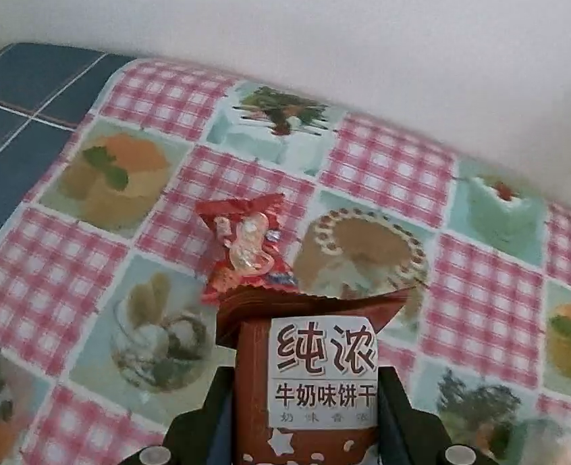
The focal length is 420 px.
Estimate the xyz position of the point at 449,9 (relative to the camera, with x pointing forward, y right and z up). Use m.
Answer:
(0.334, 0.152, 0.216)

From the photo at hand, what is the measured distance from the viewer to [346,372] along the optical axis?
10.2 cm

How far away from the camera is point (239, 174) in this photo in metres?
0.379

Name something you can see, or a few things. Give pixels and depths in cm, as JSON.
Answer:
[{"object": "red sweet wrapper", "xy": [247, 248], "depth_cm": 29.6}, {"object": "brown-and-white milk-biscuit packet", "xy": [304, 416], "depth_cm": 9.5}]

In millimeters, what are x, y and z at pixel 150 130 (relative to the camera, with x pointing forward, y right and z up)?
(395, -136, 105)

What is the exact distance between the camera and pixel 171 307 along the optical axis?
0.992 feet

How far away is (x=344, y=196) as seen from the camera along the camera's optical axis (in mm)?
378

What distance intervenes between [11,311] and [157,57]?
1.177ft

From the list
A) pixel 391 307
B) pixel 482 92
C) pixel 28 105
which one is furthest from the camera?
pixel 28 105

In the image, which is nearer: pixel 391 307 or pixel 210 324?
pixel 391 307

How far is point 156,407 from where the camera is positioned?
0.257 m

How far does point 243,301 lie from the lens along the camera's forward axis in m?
0.115

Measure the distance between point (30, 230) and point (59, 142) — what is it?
0.375 feet

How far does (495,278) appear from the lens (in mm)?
352

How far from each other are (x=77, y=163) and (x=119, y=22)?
224 mm

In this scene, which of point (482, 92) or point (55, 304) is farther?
point (482, 92)

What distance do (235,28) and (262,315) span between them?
40.5 centimetres

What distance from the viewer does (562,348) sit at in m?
0.320
